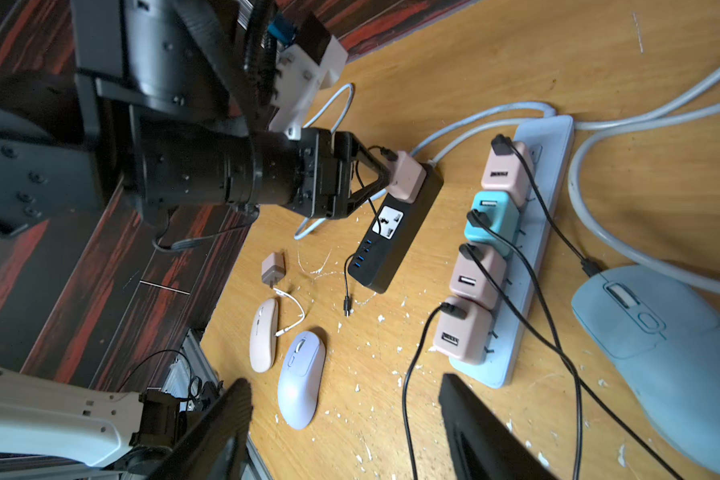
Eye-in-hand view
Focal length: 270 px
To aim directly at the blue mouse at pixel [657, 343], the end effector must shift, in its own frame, down.
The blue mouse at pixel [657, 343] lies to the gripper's right.
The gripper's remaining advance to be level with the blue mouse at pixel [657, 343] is 5.2 centimeters.
